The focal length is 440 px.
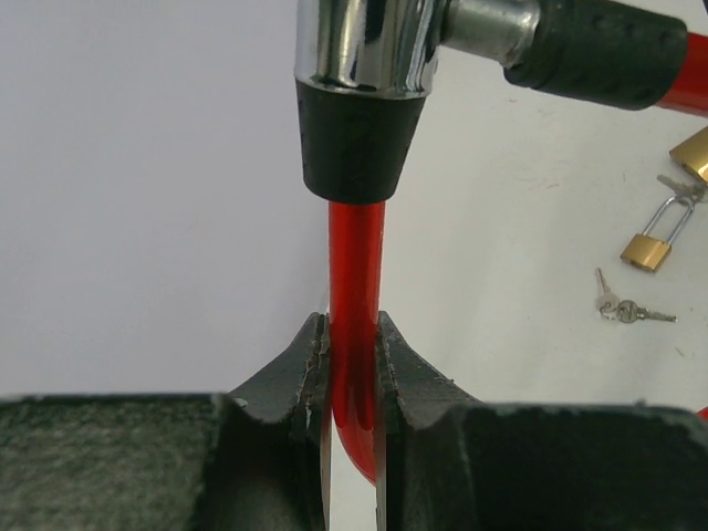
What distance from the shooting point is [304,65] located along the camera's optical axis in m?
0.076

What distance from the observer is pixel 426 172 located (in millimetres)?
609

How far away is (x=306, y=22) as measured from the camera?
7.4 cm

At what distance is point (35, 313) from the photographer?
433 millimetres

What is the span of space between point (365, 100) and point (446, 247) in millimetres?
476

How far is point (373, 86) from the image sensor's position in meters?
0.073

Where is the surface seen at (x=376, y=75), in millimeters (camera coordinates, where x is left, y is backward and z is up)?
(-4, -72, 32)

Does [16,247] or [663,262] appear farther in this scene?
[16,247]

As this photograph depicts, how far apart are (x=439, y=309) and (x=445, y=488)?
0.479 m

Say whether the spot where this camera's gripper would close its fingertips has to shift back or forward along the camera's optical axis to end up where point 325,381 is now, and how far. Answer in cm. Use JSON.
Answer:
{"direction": "back", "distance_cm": 5.6}

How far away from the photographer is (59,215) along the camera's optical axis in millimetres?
438

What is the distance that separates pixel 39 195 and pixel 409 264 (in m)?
0.415

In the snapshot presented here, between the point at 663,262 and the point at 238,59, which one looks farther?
the point at 238,59

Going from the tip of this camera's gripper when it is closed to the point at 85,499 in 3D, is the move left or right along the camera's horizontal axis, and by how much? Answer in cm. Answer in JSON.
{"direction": "left", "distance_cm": 1.9}

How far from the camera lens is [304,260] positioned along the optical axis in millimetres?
649

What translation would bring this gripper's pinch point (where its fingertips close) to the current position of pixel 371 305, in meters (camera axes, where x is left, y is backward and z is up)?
(-0.004, 0.041, 0.009)

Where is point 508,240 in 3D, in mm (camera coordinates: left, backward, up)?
(-171, -482, 33)

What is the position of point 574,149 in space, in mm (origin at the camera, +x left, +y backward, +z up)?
(-240, -468, 131)

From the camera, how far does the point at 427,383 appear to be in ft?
0.280

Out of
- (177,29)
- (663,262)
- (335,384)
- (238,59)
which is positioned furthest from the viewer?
(238,59)

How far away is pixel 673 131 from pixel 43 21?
2.009ft

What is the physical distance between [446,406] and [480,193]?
0.497 metres

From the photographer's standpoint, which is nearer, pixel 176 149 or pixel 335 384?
pixel 335 384

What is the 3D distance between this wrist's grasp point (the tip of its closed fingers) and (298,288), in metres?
0.504

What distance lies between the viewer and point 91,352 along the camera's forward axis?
1.542 ft

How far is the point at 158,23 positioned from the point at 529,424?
583 millimetres

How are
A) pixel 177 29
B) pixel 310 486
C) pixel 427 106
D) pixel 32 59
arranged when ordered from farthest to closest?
pixel 427 106 > pixel 177 29 > pixel 32 59 > pixel 310 486
